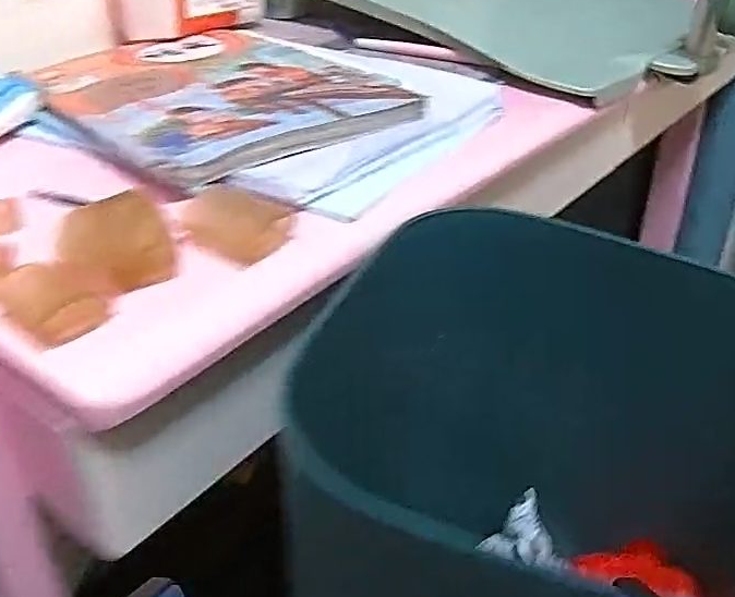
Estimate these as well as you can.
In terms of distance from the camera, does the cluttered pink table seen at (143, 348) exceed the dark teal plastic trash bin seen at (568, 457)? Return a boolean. false
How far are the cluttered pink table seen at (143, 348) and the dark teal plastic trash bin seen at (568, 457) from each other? about 27.1 cm
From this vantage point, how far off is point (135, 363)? about 30.4 cm
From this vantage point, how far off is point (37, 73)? about 56.0 cm
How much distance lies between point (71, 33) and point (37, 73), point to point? about 6.5 cm
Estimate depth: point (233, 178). about 41.7 cm
